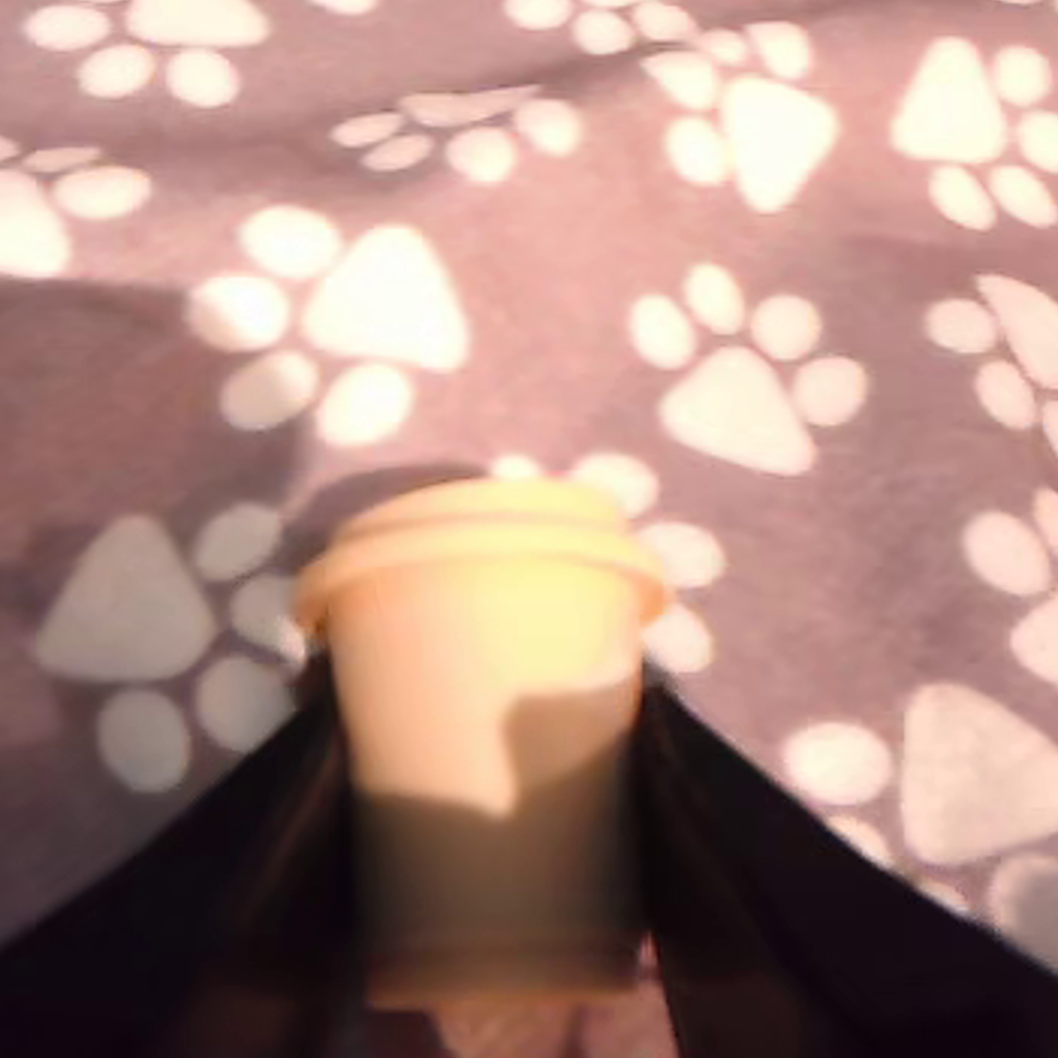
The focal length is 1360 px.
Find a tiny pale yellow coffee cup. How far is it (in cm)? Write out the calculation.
Position in the image: (486, 697)
Opposite edges: (461, 484), (556, 994)
Size in the image = √((556 − 461)² + (994 − 484)²) = 519 px
Real size ≈ 4.3 cm
Distance = focal length × real size ÷ size in the image = 1360 × 4.3 ÷ 519 = 11.3 cm
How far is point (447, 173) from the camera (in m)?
0.172
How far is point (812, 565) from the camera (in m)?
0.162
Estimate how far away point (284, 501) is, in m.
0.150
